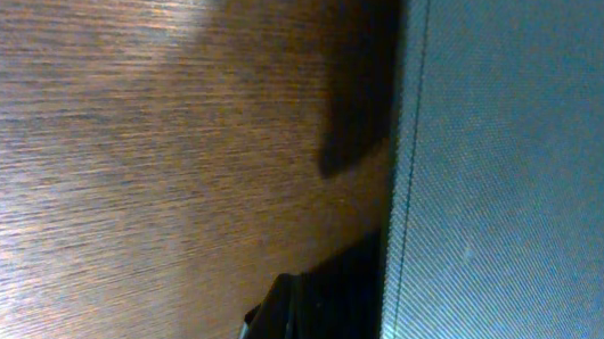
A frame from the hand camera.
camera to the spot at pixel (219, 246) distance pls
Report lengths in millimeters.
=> About 117 millimeters
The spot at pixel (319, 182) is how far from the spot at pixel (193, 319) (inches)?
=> About 3 inches
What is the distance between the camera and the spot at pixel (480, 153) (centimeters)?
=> About 9 centimeters
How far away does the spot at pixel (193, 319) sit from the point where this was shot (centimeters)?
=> About 14 centimeters
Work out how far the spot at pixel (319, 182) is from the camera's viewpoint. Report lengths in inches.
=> About 5 inches
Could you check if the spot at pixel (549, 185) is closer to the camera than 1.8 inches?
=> No
